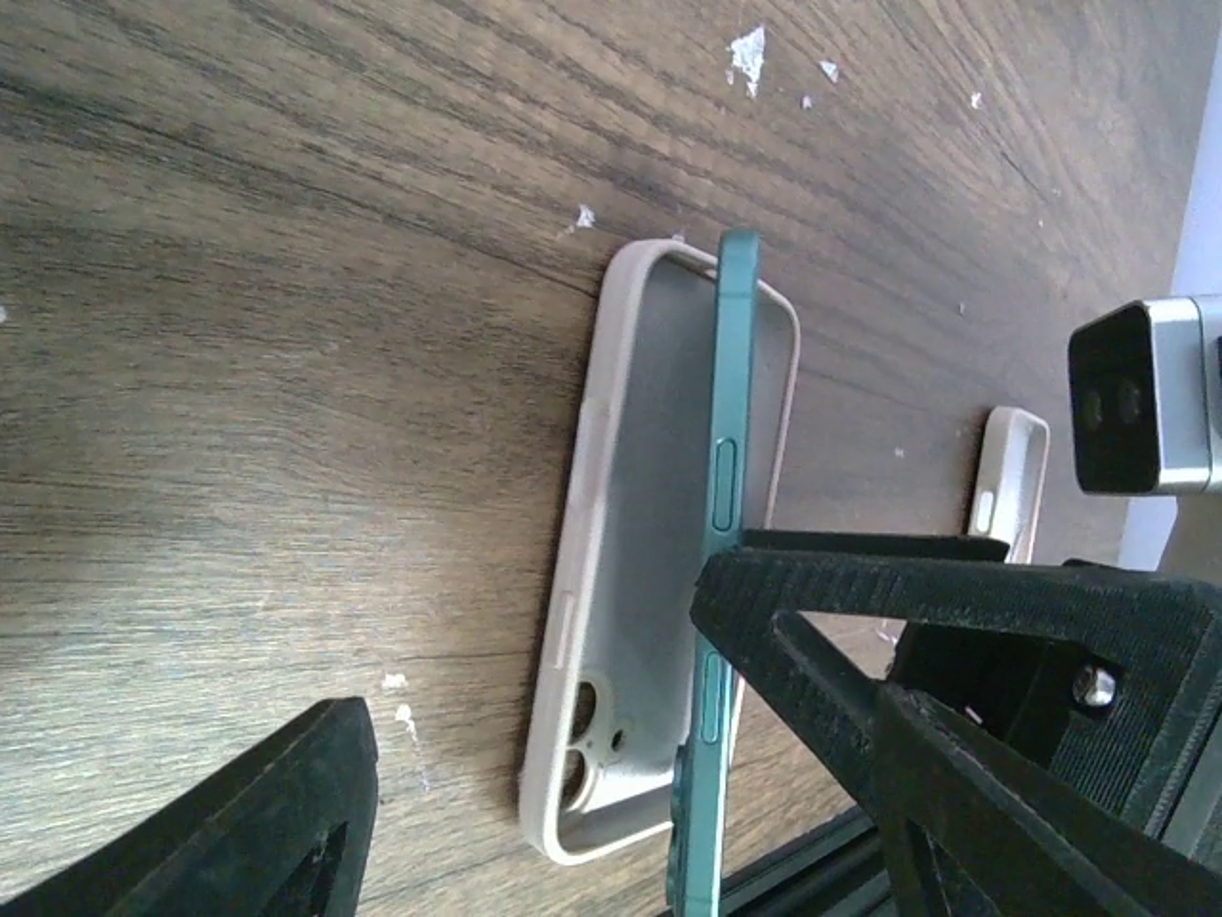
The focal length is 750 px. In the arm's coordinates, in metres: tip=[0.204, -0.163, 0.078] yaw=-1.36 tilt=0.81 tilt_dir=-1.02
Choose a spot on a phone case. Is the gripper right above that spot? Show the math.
Phone case: at (617, 654)
Spot straight below the gripper: (360, 596)
Gap right in the image ≈ 0.070 m
Gap up in the image ≈ -0.035 m
Image right, in the arm's axes = (cos(yaw), sin(yaw)) = (cos(-1.36), sin(-1.36)) = (0.209, -0.978)
Image up, in the arm's axes = (-sin(yaw), cos(yaw)) = (0.978, 0.209)
Move = gap right × image right + gap up × image up = 0.070 × (0.209, -0.978) + (-0.035) × (0.978, 0.209) = (-0.020, -0.076) m
Target = tip + move = (0.204, -0.163) + (-0.020, -0.076) = (0.184, -0.239) m
Length of the move = √((-0.020)² + (-0.076)²) = 0.079 m
Lined up (within 0.02 m)? 0.079 ≥ 0.02, so no
